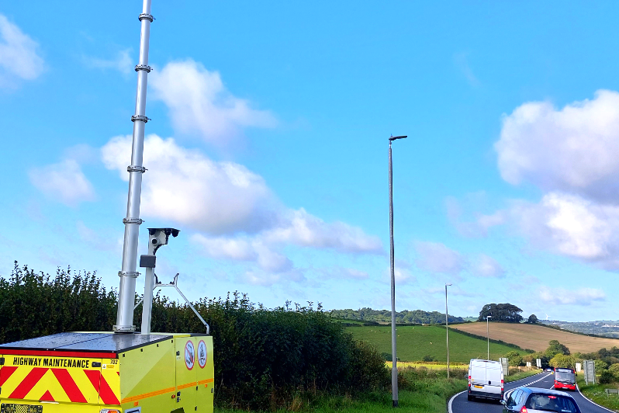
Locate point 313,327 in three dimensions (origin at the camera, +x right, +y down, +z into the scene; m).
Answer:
(0.11, 4.89, 24.41)

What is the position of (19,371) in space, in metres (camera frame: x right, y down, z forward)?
(-3.74, 2.13, 7.43)

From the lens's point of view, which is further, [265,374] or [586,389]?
[586,389]

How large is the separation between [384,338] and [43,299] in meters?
66.3

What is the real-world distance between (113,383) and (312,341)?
17259 mm

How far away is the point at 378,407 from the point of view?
76.2 feet

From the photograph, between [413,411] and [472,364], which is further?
[472,364]

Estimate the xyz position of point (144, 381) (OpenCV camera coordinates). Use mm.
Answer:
(-2168, 2289, 7724)

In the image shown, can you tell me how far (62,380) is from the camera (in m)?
7.28

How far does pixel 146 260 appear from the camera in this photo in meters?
9.77

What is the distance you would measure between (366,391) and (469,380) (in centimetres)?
1295

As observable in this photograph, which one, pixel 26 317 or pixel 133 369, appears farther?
pixel 26 317

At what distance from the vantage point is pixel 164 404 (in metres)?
8.26

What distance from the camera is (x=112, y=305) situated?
17983mm

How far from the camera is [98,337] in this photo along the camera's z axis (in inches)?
345

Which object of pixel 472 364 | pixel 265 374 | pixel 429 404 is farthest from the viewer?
pixel 472 364

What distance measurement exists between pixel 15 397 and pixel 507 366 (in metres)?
82.0

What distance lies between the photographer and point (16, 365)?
7.46 m

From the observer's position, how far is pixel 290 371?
22.2 meters

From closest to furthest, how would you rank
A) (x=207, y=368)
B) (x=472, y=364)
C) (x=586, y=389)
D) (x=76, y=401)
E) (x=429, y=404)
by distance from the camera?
(x=76, y=401), (x=207, y=368), (x=429, y=404), (x=472, y=364), (x=586, y=389)

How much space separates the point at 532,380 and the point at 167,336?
6962 cm

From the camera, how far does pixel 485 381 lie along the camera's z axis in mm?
37555

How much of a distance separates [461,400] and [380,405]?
15.2 metres
